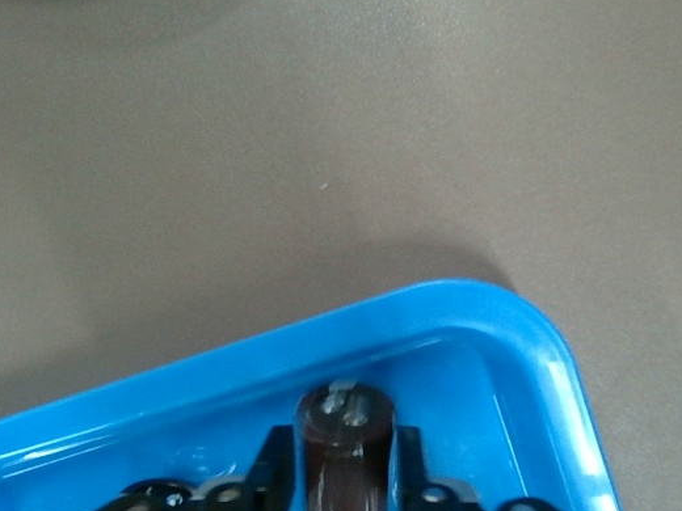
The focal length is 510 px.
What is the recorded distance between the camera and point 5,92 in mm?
195

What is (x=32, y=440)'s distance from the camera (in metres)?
0.16

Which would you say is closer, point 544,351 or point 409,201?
point 544,351

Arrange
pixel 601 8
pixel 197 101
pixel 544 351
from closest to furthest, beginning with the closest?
pixel 544 351 → pixel 601 8 → pixel 197 101

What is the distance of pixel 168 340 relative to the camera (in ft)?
0.63

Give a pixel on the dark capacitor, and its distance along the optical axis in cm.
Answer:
(344, 486), 14.1 cm

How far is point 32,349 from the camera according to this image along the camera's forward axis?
0.659 feet

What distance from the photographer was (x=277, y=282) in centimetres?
18.2

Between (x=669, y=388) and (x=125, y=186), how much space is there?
0.20 m

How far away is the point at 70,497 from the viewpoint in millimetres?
198

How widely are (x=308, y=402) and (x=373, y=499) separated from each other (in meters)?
0.03

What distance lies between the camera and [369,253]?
0.18m

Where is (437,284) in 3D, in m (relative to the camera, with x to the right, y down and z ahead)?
(0.026, 0.008, 0.138)

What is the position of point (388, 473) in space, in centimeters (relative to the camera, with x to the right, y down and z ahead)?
(1.4, 6.6, 14.9)

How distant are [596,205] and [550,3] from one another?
66mm

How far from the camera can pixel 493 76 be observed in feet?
0.54

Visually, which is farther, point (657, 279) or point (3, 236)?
point (3, 236)

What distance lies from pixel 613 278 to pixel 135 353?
172 mm
